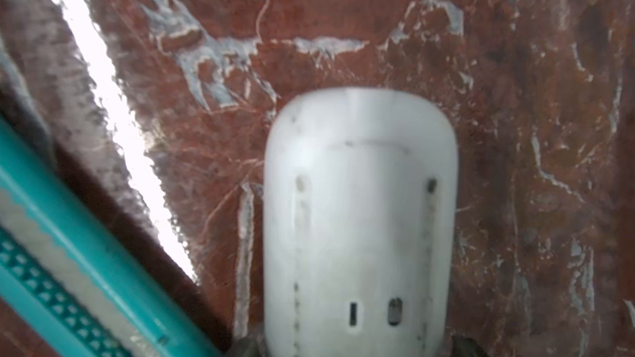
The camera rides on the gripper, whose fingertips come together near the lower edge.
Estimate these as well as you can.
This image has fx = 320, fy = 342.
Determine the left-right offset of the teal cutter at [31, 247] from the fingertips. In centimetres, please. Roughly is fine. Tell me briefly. 9 centimetres to the left, approximately.
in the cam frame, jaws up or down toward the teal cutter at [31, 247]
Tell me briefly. Shift up.
